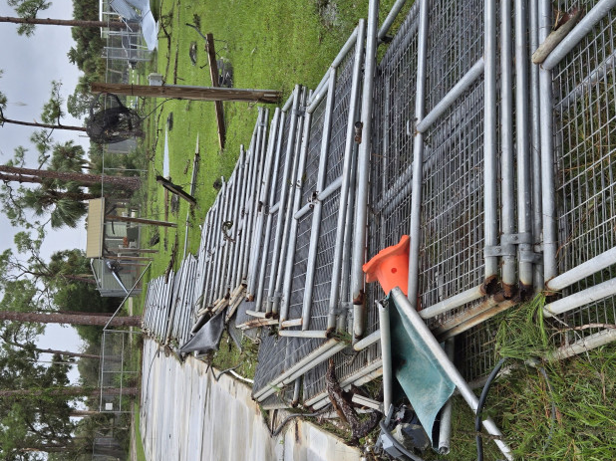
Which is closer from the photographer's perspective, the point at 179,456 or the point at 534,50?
the point at 534,50

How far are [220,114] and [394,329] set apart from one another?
854cm

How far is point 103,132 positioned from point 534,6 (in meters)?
13.7

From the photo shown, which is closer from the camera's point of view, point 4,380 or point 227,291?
point 227,291

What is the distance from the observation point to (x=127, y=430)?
1069 inches

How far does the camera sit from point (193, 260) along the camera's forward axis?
1237cm

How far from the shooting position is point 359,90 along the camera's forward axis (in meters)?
4.99

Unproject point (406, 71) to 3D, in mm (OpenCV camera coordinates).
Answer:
(696, -1131, 4419)

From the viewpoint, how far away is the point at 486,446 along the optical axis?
302cm

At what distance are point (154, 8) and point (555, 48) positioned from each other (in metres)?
21.1

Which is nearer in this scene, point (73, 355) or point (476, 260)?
point (476, 260)

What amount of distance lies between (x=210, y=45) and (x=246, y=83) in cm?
117

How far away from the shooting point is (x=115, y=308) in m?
32.7

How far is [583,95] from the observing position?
2.68 m

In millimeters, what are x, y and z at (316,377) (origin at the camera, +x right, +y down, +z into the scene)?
(67, 1171, 4902)

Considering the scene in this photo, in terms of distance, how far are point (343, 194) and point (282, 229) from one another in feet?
6.91

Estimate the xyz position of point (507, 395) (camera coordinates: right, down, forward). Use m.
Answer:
(0.94, 0.78, 2.92)

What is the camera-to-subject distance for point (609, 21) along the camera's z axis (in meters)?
2.58

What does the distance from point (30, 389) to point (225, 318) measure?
20071mm

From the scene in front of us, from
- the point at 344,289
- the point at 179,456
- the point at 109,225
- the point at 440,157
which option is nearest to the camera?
the point at 440,157

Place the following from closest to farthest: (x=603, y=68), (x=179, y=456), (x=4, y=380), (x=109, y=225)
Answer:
(x=603, y=68) → (x=179, y=456) → (x=109, y=225) → (x=4, y=380)

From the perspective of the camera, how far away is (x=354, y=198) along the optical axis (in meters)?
4.64

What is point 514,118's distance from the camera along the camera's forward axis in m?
3.00
